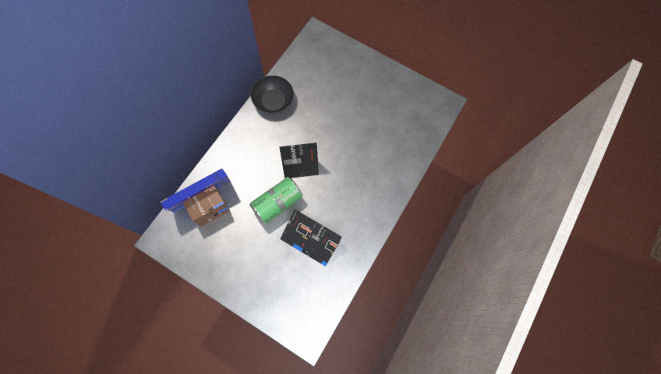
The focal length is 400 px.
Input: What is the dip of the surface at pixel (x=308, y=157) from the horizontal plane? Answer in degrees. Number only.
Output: 69
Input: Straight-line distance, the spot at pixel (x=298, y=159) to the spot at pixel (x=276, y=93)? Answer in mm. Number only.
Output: 243
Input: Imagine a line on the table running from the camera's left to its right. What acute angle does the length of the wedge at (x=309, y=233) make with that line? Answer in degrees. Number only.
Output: 30
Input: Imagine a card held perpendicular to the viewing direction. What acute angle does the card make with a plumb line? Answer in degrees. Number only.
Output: 72
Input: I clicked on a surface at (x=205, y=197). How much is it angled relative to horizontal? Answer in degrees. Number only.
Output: 0
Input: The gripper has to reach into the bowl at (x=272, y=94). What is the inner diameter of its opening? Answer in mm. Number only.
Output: 115
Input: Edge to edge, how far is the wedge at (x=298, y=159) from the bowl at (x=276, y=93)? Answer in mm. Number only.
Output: 135
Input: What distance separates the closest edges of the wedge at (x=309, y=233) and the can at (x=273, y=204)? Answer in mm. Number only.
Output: 18
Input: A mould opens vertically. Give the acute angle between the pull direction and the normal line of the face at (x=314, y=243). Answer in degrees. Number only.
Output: 37
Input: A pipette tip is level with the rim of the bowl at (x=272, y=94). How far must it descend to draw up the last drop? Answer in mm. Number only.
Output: 31
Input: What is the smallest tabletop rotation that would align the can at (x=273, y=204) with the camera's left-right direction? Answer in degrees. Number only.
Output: 38
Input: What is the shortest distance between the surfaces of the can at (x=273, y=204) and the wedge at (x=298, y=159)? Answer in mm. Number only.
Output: 17
